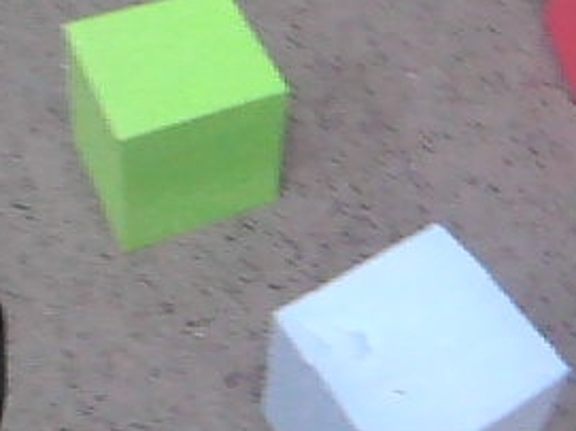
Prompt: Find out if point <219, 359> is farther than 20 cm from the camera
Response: yes

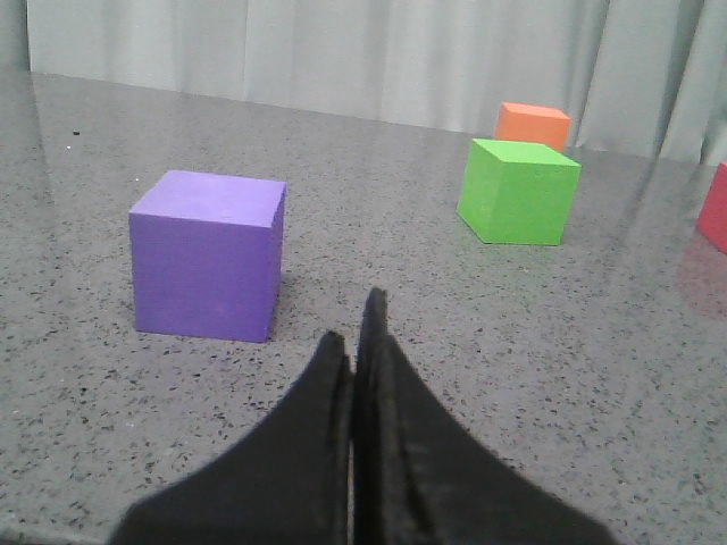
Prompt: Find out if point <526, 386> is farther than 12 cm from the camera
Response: yes

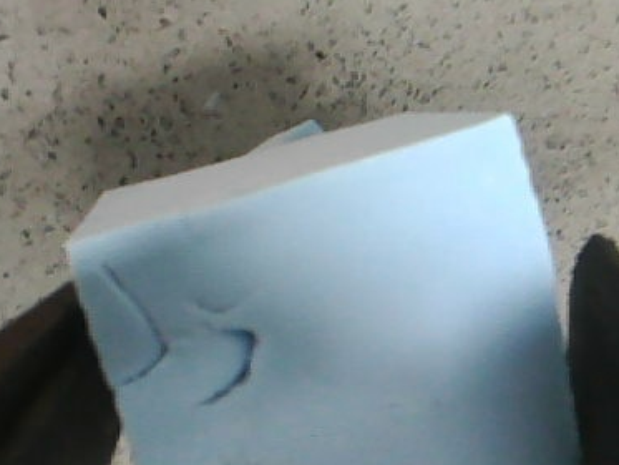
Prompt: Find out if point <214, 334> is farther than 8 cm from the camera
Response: yes

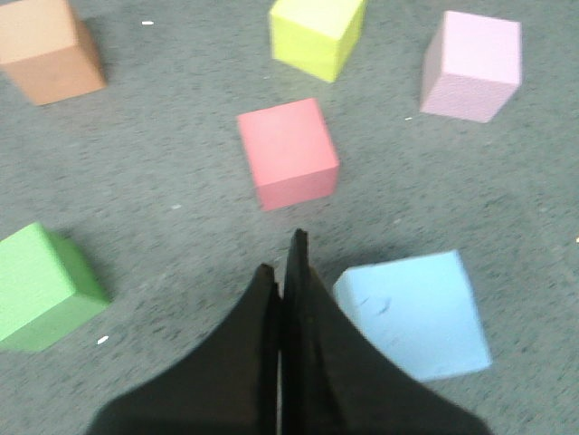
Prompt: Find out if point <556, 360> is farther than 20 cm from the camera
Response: yes

